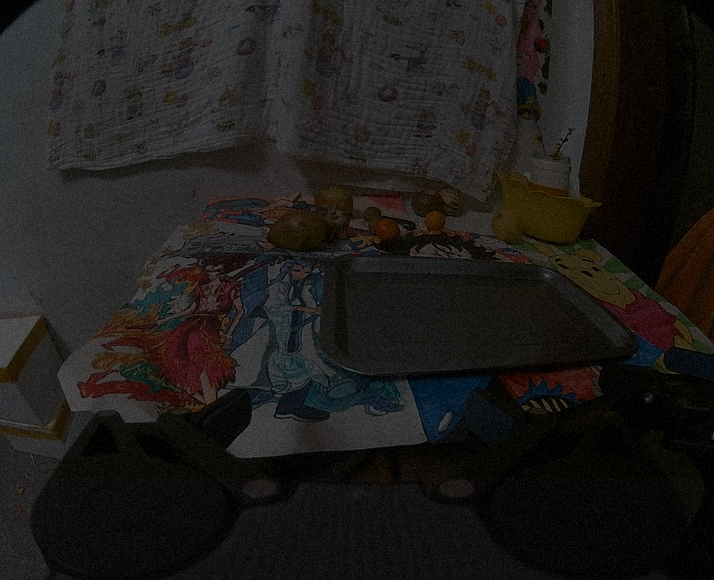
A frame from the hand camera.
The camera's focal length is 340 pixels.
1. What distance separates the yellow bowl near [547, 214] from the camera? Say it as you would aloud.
Fifty-one centimetres
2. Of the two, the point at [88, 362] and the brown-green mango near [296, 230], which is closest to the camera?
The point at [88, 362]
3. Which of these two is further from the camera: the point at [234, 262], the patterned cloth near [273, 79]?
The patterned cloth near [273, 79]
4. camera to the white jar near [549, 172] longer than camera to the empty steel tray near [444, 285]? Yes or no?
Yes
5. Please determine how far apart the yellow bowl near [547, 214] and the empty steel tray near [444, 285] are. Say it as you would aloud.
Thirty-one centimetres
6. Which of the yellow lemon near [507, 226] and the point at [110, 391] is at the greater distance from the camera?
The yellow lemon near [507, 226]
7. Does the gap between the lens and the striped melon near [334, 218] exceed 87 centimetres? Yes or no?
No
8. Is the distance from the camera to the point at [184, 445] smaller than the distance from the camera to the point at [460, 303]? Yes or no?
Yes
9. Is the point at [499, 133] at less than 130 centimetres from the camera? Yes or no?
Yes
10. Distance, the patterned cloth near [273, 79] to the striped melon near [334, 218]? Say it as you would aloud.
Thirty centimetres
